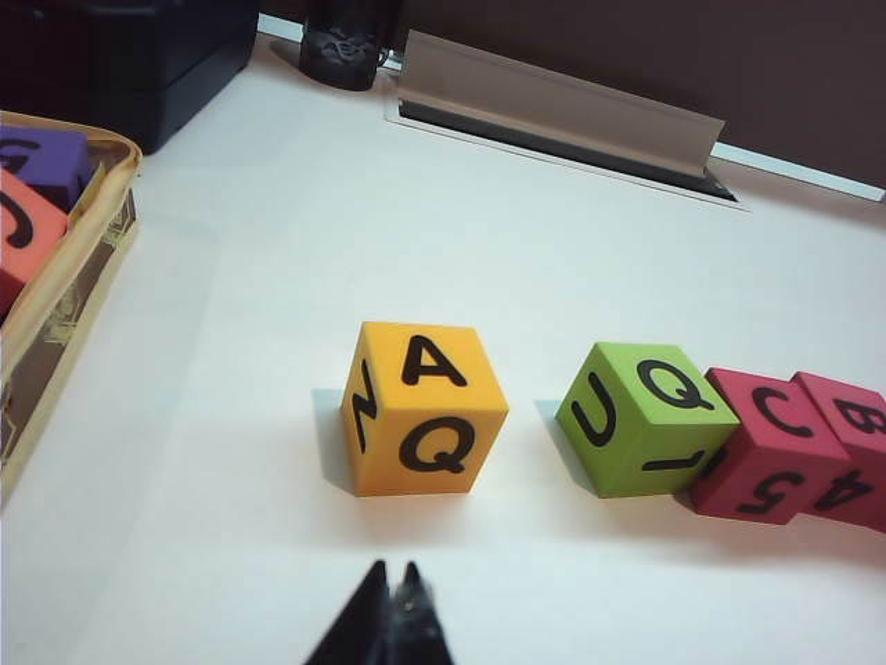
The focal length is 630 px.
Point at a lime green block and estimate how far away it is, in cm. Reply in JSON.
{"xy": [641, 416], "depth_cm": 26.1}
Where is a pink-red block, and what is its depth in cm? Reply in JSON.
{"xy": [782, 457], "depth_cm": 27.4}
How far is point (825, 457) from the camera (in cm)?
27.7
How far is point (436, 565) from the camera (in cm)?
23.7
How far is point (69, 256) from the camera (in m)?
0.243
